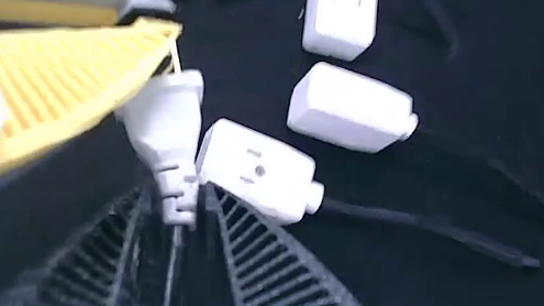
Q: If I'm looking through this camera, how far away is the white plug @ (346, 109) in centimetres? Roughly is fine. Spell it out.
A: twenty-one centimetres
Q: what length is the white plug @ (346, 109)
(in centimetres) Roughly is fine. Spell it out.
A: five centimetres
